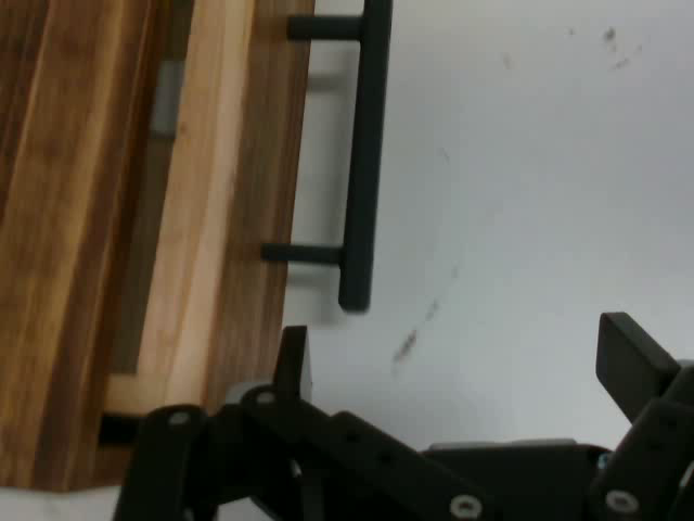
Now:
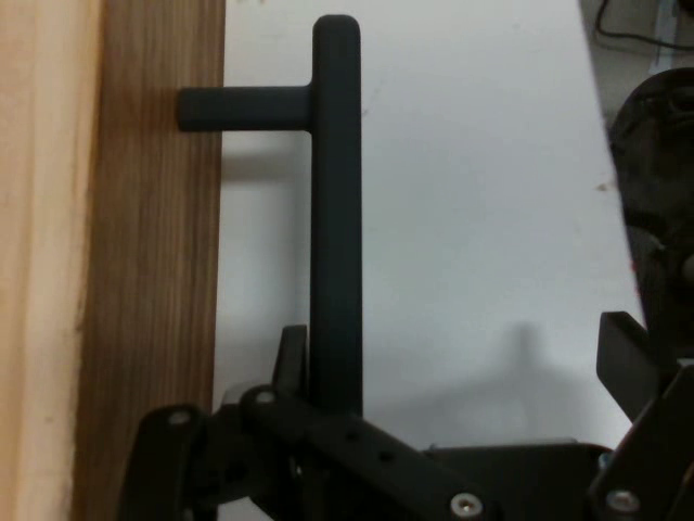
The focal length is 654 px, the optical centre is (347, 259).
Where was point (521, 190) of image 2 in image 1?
out of view
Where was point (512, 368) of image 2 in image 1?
out of view
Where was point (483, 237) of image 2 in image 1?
out of view
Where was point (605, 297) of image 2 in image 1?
out of view
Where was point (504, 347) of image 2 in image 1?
out of view
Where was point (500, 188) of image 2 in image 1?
out of view
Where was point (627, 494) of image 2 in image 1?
on the gripper
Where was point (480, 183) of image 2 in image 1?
out of view
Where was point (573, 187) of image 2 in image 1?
out of view
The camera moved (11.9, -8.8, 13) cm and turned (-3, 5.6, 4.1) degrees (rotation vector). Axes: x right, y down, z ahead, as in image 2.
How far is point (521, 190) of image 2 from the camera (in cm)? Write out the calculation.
Match in image 1: out of view, so can't triangulate
Estimated depth ≈ 25.0 cm
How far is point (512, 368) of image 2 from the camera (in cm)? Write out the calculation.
Match in image 1: out of view, so can't triangulate
Estimated depth ≈ 23.6 cm
